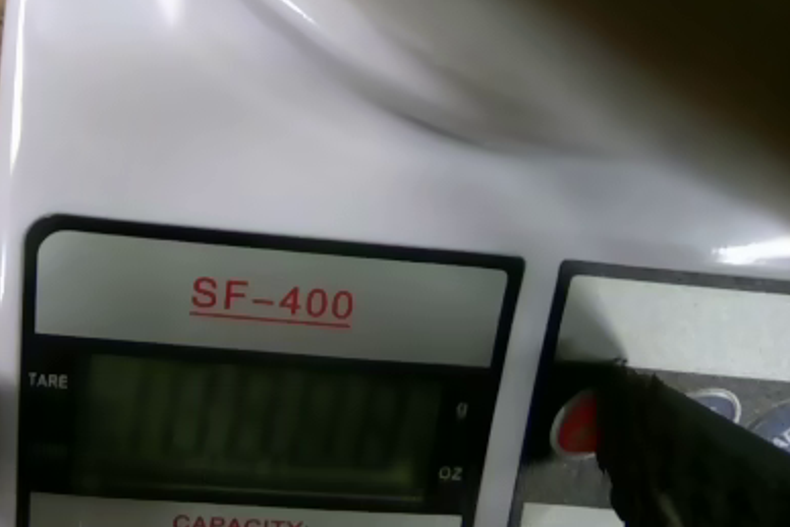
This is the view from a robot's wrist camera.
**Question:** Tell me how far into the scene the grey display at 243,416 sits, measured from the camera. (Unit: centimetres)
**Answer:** Maybe 9.3 centimetres.

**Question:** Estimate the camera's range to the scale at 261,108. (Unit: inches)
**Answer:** 3.4 inches from the camera.

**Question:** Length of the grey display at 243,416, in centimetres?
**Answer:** 5.0 centimetres end to end.

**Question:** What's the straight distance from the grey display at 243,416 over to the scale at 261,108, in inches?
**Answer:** My estimate is 1.7 inches.

